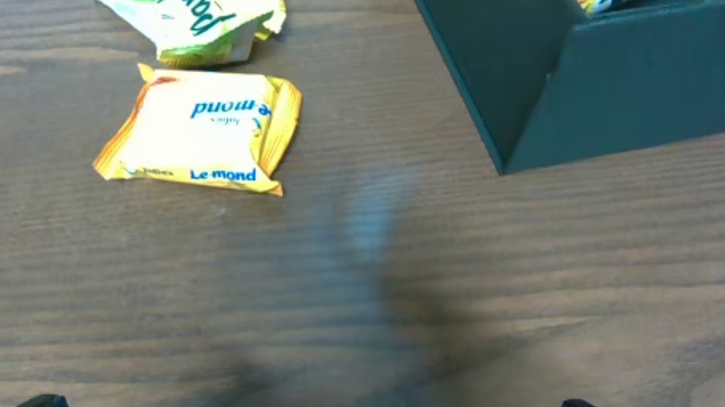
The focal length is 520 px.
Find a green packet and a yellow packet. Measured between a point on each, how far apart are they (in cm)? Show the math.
Green packet: at (198, 18), depth ~ 23.7 cm
Yellow packet: at (205, 131), depth ~ 21.7 cm
Gap in the image plane ~ 5.7 cm
Depth gap = 23.7 - 21.7 = 2.0 cm
Distance = sqrt(gap in the image plane**2 + depth gap**2) = sqrt(5.7**2 + 2.0**2) = 6.0 cm
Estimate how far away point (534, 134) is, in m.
0.208
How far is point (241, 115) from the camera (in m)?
0.218
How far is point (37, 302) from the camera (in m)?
0.206
